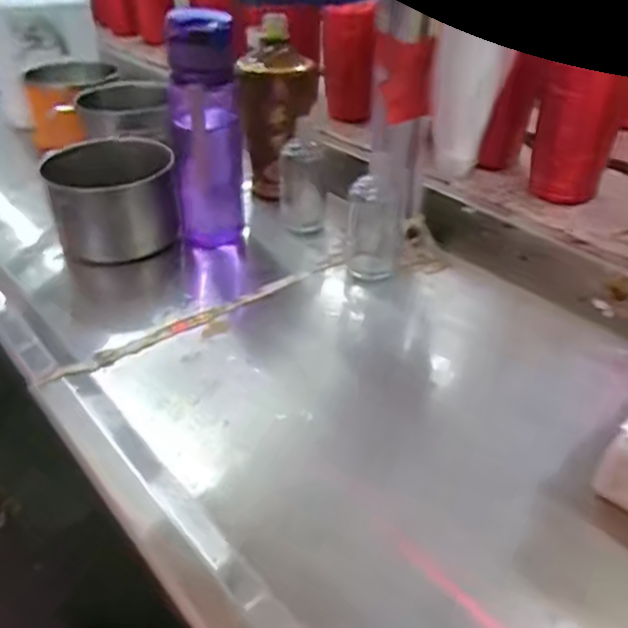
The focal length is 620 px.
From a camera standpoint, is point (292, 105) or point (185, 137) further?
point (292, 105)

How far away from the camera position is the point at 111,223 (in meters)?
0.611

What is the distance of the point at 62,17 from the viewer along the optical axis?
916 millimetres

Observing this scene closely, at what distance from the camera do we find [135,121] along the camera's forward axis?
2.622 feet

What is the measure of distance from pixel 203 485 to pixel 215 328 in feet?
0.577

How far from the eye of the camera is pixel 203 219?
0.630 metres

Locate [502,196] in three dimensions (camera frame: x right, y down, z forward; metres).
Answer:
(0.215, -0.134, 0.713)

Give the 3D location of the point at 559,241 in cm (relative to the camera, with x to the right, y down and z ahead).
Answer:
(23.8, -7.0, 60.7)

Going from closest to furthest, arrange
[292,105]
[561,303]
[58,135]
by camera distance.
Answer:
[561,303], [292,105], [58,135]

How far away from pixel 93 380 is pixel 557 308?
44.6 centimetres

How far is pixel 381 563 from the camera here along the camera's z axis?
0.327m

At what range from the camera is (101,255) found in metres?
0.622

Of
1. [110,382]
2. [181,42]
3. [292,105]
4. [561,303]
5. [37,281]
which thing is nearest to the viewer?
[110,382]

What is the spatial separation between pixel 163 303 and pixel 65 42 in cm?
52.4

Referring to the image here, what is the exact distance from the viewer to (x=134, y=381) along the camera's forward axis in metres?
0.485

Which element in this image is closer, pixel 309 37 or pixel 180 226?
pixel 180 226

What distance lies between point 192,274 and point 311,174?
173 millimetres

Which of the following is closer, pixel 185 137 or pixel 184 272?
pixel 185 137

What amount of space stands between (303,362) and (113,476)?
0.856 ft

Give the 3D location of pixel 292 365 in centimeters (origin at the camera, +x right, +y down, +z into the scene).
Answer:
(-2.1, 5.1, 62.2)

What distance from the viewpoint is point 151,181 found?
61.9 cm

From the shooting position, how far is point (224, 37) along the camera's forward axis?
0.601m

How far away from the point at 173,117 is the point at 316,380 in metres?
0.296
